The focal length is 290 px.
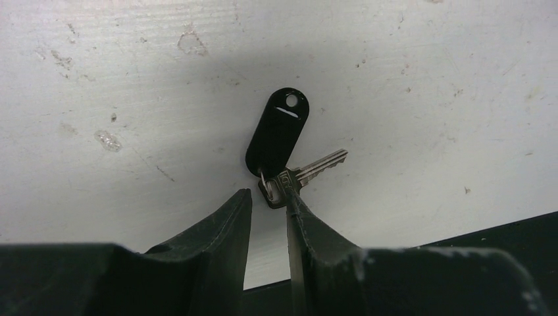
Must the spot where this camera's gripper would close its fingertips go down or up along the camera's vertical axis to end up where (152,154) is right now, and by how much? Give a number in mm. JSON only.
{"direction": "up", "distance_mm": 20}

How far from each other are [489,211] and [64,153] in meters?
0.268

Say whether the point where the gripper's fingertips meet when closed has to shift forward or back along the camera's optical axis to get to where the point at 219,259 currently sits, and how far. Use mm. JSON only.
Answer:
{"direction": "back", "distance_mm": 78}

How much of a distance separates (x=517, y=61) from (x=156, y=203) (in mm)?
221

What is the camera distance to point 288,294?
189 mm

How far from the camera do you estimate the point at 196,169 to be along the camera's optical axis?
0.479ft

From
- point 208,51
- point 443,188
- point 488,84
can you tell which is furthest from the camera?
point 443,188

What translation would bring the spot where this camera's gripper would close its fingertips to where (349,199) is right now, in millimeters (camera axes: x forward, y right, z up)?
(24, 49, -6)

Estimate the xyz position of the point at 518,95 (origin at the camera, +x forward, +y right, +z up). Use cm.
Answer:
(17.5, 15.0, 4.1)

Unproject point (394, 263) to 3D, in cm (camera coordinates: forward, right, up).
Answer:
(3.2, 1.3, -1.1)

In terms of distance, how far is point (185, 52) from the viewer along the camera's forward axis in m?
0.126

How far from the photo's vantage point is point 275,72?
0.452ft

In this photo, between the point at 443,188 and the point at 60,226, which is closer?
the point at 60,226

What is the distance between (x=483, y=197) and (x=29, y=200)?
27.2cm

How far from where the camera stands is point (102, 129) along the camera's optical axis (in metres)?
0.129

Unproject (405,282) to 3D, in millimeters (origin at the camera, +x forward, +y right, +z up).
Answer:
(31, 14, -13)

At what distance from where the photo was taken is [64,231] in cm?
14.2

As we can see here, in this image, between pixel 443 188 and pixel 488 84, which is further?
pixel 443 188

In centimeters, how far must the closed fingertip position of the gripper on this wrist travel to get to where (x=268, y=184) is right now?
0.7

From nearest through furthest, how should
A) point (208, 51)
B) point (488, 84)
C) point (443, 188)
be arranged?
point (208, 51) → point (488, 84) → point (443, 188)

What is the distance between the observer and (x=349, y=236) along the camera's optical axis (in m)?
0.184

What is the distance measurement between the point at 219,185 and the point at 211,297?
9.0cm

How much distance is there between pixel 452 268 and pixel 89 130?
0.146 meters

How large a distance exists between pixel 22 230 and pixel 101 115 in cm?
7.1

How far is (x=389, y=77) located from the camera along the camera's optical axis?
0.152m

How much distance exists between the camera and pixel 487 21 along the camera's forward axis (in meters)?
0.153

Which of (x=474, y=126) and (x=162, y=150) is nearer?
(x=162, y=150)
